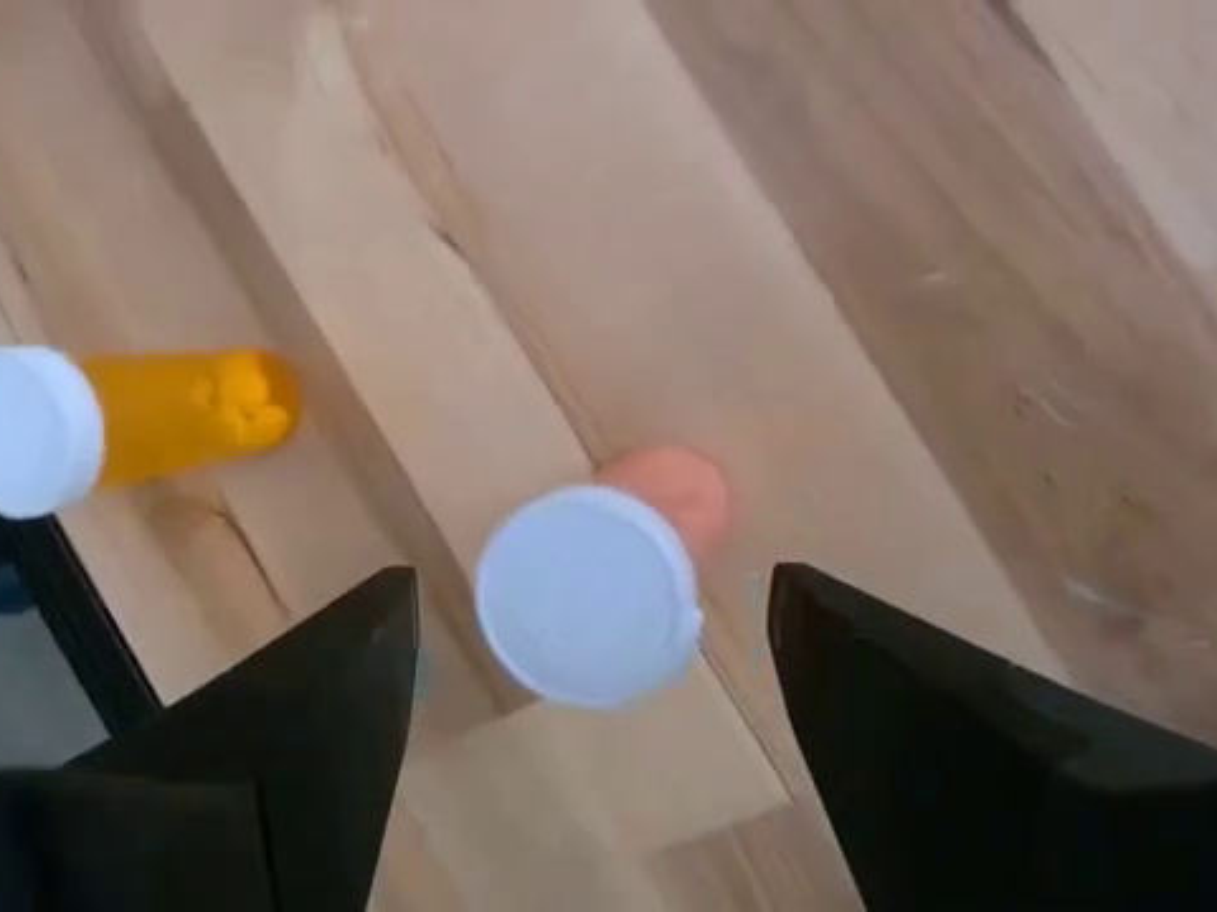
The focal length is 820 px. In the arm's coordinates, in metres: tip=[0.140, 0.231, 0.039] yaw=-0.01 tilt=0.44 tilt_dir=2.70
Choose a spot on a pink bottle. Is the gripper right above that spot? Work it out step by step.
Pink bottle: at (592, 589)
Spot straight below the gripper: (606, 593)
Gap right in the image: about 0.003 m
Gap up in the image: about 0.006 m
Image right, in the arm's axes = (cos(yaw), sin(yaw)) = (cos(-0.01), sin(-0.01)) = (1.000, -0.010)
Image up, in the arm's axes = (-sin(yaw), cos(yaw)) = (0.010, 1.000)
Move = gap right * image right + gap up * image up = 0.003 * (1.000, -0.010) + 0.006 * (0.010, 1.000) = (0.003, 0.006) m
New position = tip + move = (0.140, 0.231) + (0.003, 0.006) = (0.143, 0.237) m
Length of the move = sqrt(0.003^2 + 0.006^2) = 0.007 m
Lined up (within 0.02 m)? 0.007 < 0.02, so yes
